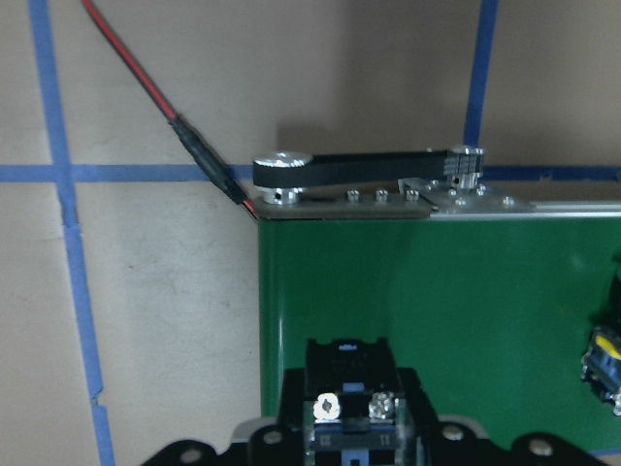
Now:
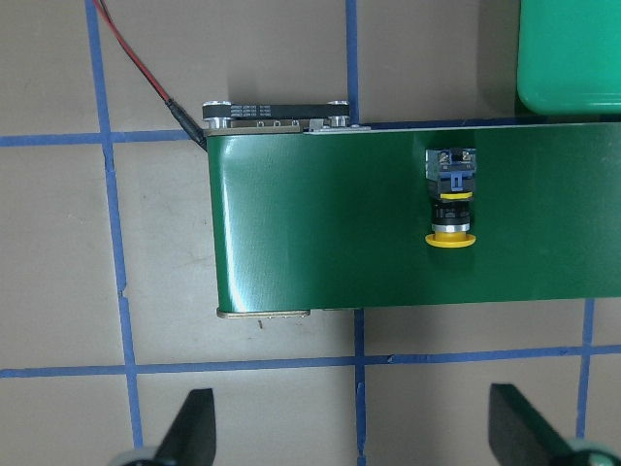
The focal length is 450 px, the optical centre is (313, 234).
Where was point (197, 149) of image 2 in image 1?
[220, 198]
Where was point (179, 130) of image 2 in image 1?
[191, 166]
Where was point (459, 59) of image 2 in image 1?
out of view
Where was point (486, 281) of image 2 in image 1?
out of view
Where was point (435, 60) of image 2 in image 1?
[597, 76]
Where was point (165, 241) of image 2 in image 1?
[164, 330]
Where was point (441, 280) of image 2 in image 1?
[592, 422]
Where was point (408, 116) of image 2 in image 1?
[545, 158]
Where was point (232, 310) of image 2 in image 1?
out of view
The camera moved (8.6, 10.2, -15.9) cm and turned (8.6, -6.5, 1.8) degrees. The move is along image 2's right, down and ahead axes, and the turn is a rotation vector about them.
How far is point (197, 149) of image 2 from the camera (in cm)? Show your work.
Same point in image 1: (220, 198)
Lens distortion: small
Without the rotation = (220, 198) rotated by (-8.6, 6.5, -1.8) degrees = (272, 268)
Parallax in y = 268 - 149 = 119 px
Pixels from centre = 268 - 234 = 34 px
Depth = (focal length · move down - pixels from centre · move ahead) / parallax = (450 · 10.2 - 34 · (-15.9)) / 119 = (4590 - (-540.6)) / 119 = 5130.6 / 119 = 43.1 cm
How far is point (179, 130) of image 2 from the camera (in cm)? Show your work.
Same point in image 1: (191, 166)
Lens distortion: small
Without the rotation = (191, 166) rotated by (-8.6, 6.5, -1.8) degrees = (245, 238)
Parallax in y = 238 - 130 = 108 px
Pixels from centre = 238 - 234 = 4 px
Depth = (focal length · move down - pixels from centre · move ahead) / parallax = (450 · 10.2 - 4 · (-15.9)) / 108 = (4590 - (-63.6)) / 108 = 4653.6 / 108 = 43.1 cm
